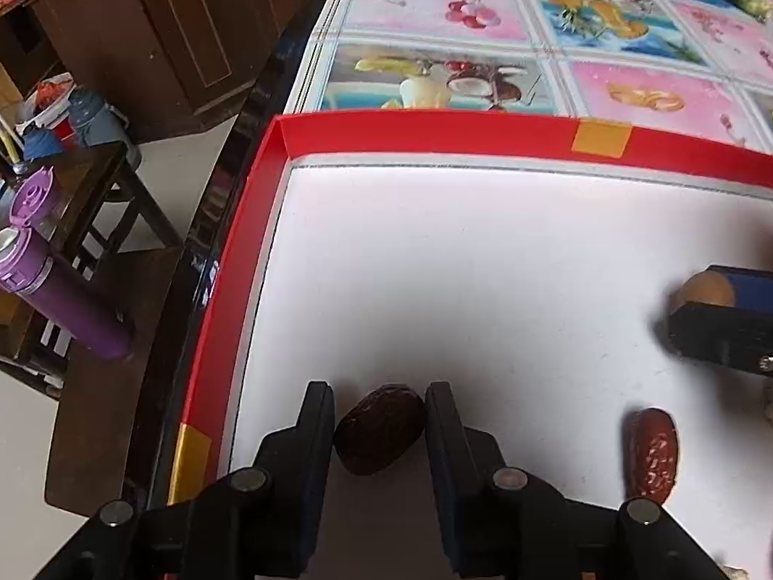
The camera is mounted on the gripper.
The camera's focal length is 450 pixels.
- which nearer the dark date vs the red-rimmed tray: dark date
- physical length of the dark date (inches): 1.1
